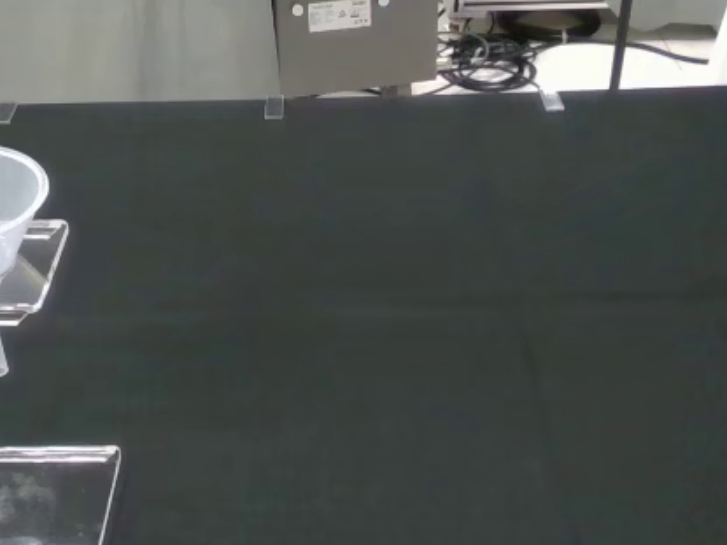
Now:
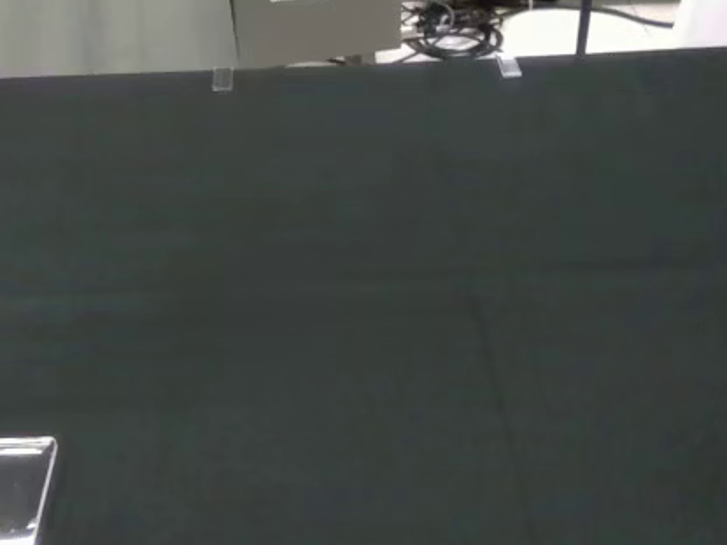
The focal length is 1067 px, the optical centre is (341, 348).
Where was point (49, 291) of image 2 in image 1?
[111, 307]
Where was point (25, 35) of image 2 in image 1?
[78, 62]
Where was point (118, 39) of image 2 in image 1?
[167, 67]
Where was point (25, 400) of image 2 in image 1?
[89, 410]
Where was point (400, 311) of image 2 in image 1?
[448, 333]
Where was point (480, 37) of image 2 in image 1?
[514, 70]
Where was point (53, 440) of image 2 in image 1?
[117, 449]
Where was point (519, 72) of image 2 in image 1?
[562, 106]
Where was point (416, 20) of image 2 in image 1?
[450, 52]
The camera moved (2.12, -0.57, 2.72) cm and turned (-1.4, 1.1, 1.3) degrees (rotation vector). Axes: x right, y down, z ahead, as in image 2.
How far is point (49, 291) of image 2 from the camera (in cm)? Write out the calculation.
Match in image 1: (111, 307)
Lens distortion: small
Without the rotation = (111, 307) rotated by (1.4, -1.1, -1.3) degrees = (88, 286)
Shift in x = 88 − 49 = 39 px
Pixels from centre = 88 − 341 = -253 px
Depth = (focal length × move right − pixels from centre × move ahead) ÷ shift = (1067 × 2.12 − (-253) × 2.72) ÷ 39 = (2262.04 − (-688.16)) ÷ 39 = 2950.2 ÷ 39 = 75.6 cm
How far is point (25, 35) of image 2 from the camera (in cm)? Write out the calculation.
Match in image 1: (78, 62)
Lens distortion: small
Without the rotation = (78, 62) rotated by (1.4, -1.1, -1.3) degrees = (47, 39)
Shift in x = 47 − 25 = 22 px
Pixels from centre = 47 − 341 = -294 px
Depth = (focal length × move right − pixels from centre × move ahead) ÷ shift = (1067 × 2.12 − (-294) × 2.72) ÷ 22 = (2262.04 − (-799.68)) ÷ 22 = 3061.72 ÷ 22 = 139.2 cm
